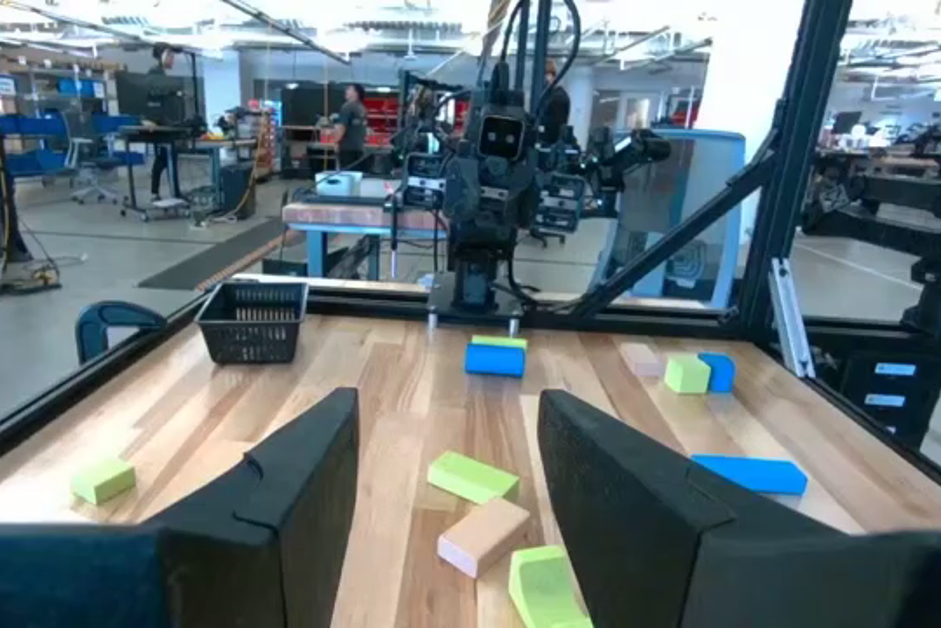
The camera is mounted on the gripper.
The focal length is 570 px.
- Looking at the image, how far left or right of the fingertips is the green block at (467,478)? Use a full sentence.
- The lateral shift required before the jaws line up with the green block at (467,478) is 32 millimeters right.
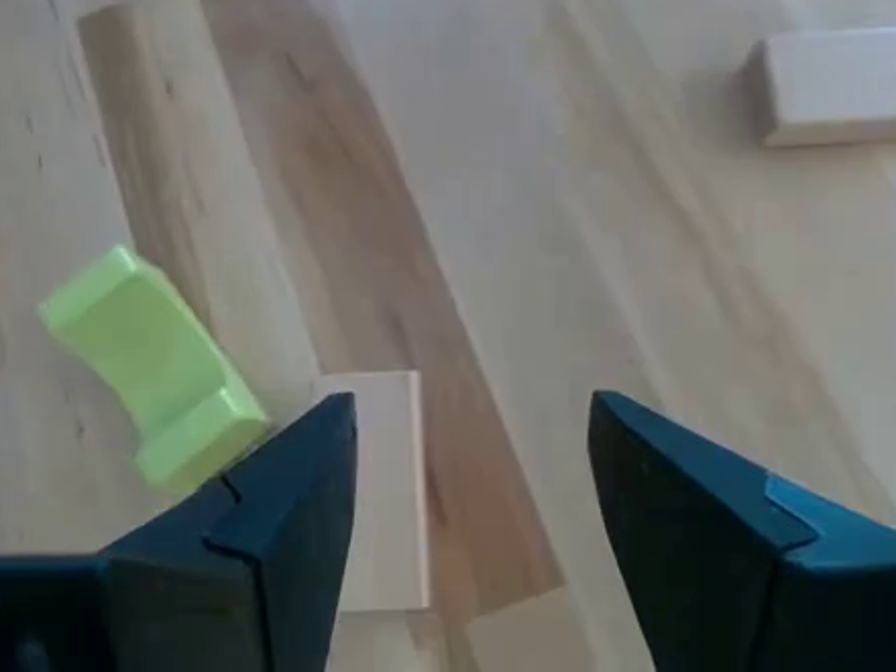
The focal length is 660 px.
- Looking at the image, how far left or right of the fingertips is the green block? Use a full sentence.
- The lateral shift required before the jaws line up with the green block is 92 millimeters left.
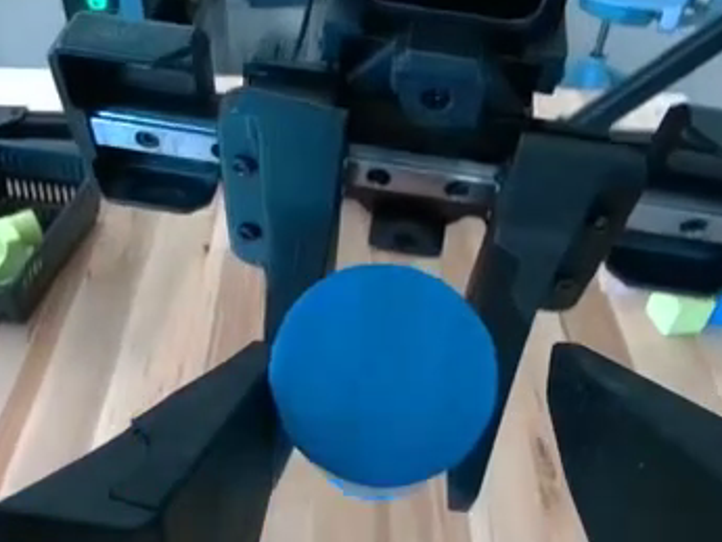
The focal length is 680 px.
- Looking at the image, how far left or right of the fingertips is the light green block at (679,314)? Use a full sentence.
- The lateral shift required before the jaws line up with the light green block at (679,314) is 217 millimeters right.
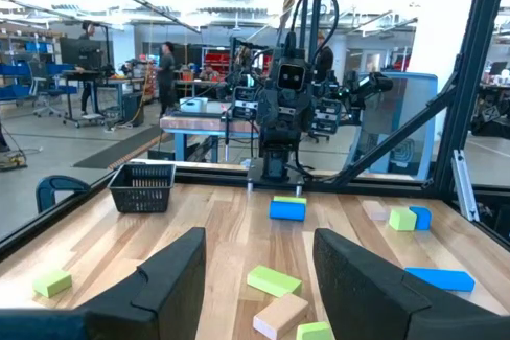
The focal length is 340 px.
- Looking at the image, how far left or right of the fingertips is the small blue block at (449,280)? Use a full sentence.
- The lateral shift required before the jaws line up with the small blue block at (449,280) is 259 millimeters right.
